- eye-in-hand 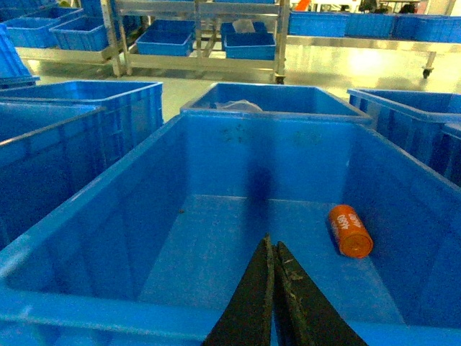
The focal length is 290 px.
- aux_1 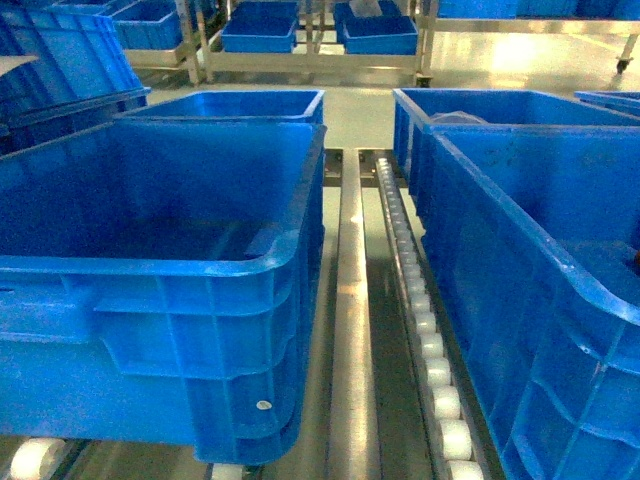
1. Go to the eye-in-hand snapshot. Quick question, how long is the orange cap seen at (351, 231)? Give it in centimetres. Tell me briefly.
It measures roughly 8.9 cm.
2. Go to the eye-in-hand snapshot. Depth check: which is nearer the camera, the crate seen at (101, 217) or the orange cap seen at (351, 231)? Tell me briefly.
The nearer one is the crate.
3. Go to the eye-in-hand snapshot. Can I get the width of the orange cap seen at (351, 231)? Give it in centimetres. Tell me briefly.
Something like 4.6 cm.
